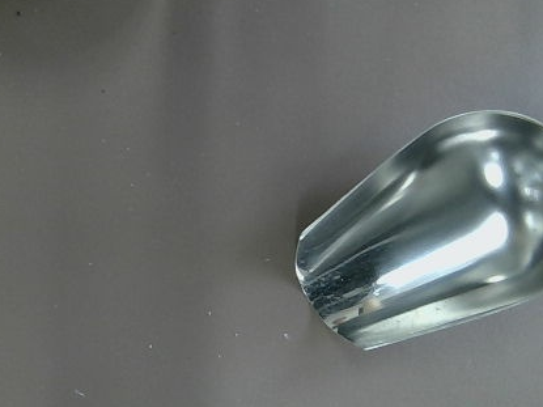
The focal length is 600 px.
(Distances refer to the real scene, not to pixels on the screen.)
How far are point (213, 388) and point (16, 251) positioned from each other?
13.3 centimetres

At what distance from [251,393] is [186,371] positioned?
1.50 inches

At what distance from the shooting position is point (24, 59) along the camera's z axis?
13.34 inches

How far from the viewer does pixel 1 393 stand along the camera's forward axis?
0.329 meters

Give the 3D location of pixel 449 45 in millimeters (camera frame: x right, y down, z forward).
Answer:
(99, -88, 340)

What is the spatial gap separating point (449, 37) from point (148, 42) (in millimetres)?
168

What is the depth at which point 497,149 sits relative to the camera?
1.005ft

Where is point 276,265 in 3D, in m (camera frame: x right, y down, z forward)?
(0.003, 0.034, 0.334)

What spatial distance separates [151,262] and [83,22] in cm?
14.0

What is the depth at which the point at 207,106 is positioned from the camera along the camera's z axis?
33.8 centimetres

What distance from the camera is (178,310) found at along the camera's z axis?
0.332 m

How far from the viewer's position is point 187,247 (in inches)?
13.15

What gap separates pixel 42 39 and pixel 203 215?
134 mm

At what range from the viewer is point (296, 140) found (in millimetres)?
337

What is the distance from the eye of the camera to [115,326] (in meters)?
0.332

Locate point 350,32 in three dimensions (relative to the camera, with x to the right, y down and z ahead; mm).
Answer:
(44, -95, 341)

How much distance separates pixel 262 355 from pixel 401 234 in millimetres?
100

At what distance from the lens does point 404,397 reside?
1.085ft
